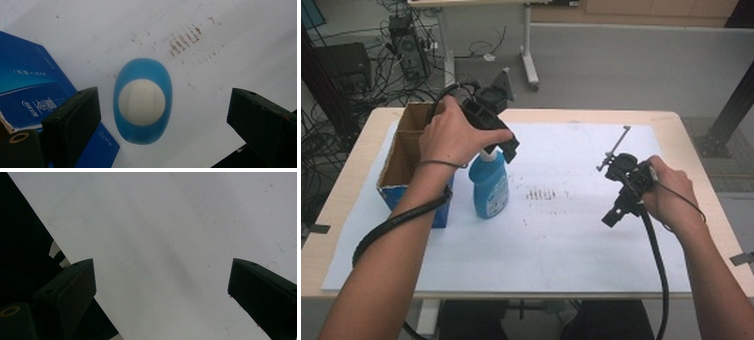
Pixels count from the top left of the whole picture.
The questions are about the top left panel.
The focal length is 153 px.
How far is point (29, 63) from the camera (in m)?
0.214
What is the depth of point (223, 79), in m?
0.294
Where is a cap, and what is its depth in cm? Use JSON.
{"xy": [140, 101], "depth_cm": 9.9}
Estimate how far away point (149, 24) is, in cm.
28.8
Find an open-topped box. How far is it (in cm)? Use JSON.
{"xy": [32, 84], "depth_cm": 19.0}
